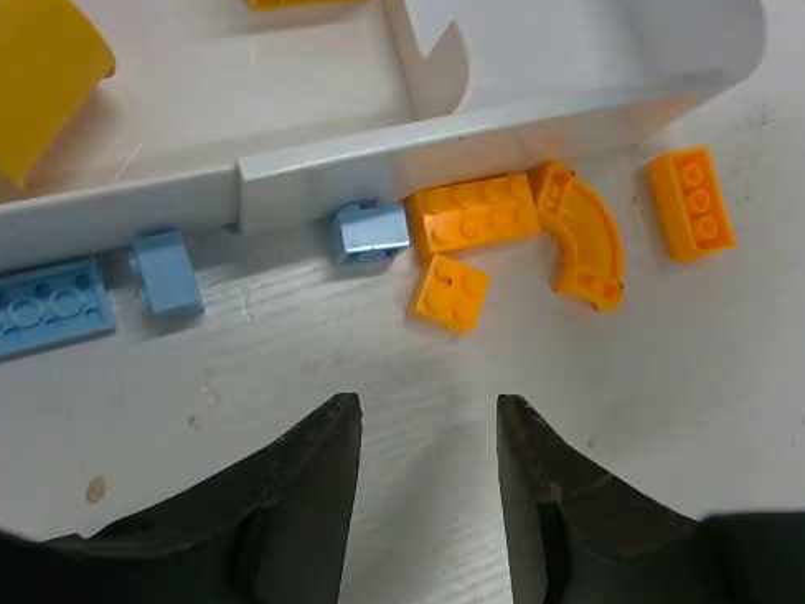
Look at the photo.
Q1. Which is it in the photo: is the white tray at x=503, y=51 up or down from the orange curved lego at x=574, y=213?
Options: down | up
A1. up

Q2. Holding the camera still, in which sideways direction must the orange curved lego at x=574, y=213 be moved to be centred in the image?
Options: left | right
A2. left

